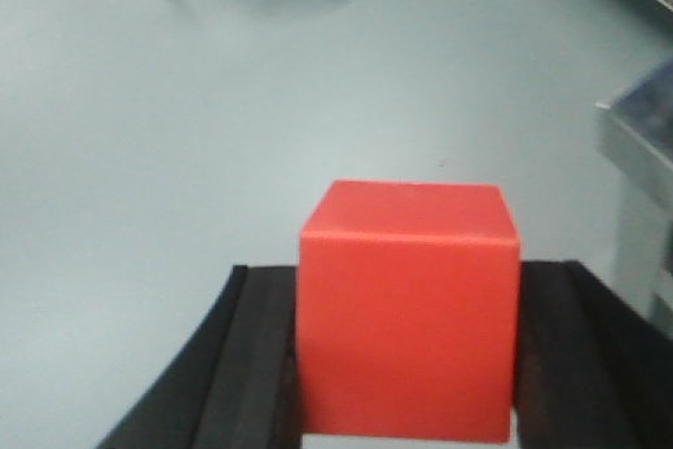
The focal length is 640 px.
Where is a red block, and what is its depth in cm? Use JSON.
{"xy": [409, 265], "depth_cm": 10.4}
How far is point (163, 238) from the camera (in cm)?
121.9
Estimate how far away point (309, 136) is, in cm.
126.5
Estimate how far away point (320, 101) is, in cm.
130.0
